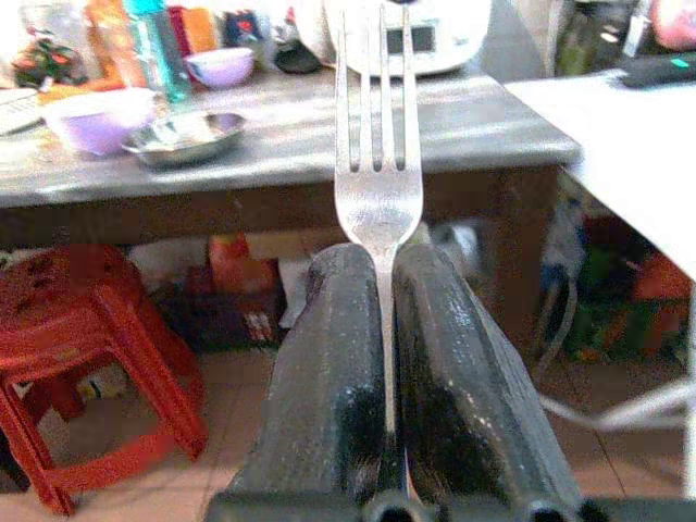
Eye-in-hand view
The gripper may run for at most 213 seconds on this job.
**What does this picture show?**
A gripper with dark fingers holds a silver fork with its tines pointing up, in front of a cluttered counter.

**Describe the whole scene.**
Two dark gripper fingers hold a metal fork upright in front of a grey countertop. Bowls, a shallow metal dish, bottles and a white device with a small display sit on the counter. A red plastic stool stands on the tiled floor at the left, and various items are stored under the counter.

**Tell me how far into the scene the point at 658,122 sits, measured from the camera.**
0.49 m

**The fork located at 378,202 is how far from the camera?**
0.11 m

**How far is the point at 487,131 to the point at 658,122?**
0.18 m

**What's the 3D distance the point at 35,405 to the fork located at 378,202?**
1.21 m

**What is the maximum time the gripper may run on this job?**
It may run for at most 213 seconds.

